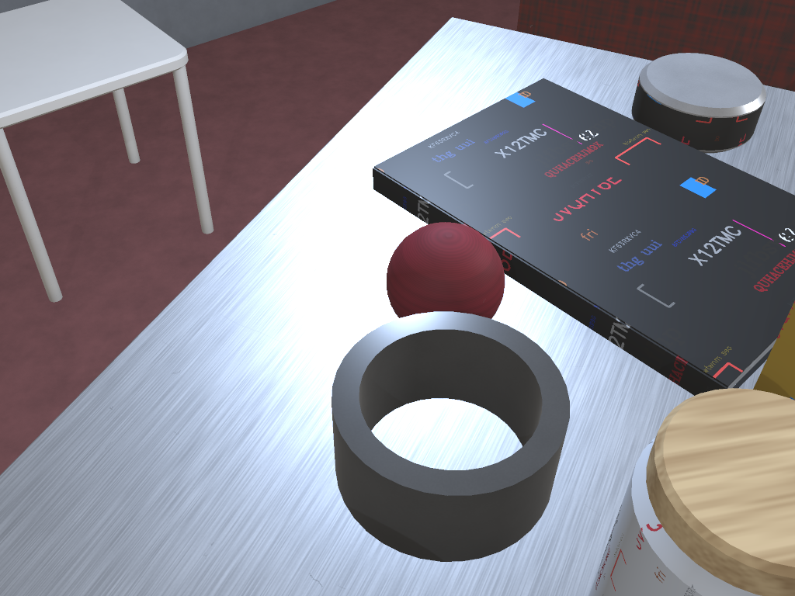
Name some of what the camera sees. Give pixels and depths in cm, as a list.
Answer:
- book [616,228]: 47.8 cm

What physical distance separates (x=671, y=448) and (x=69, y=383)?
1589 millimetres

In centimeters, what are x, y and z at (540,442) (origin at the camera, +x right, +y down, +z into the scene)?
(5.6, 5.7, 32.8)

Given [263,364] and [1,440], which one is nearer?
[263,364]

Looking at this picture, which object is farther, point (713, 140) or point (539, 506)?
point (713, 140)

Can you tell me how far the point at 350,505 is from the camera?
35.4 centimetres

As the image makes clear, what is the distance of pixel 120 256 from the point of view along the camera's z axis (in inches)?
75.89

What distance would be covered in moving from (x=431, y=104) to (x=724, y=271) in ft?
0.833

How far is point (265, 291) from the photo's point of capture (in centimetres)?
46.0

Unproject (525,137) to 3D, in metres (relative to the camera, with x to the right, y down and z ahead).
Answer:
(0.084, -0.106, 0.547)

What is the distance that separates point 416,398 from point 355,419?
7.3 cm

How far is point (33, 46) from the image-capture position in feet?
5.573

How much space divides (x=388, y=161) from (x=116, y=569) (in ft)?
0.957

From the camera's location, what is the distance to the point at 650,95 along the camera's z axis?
0.563 m

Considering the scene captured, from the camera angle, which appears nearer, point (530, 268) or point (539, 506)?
point (539, 506)

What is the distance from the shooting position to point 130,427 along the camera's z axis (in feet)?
1.280

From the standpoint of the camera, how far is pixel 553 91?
59.2 centimetres

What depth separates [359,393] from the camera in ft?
1.132
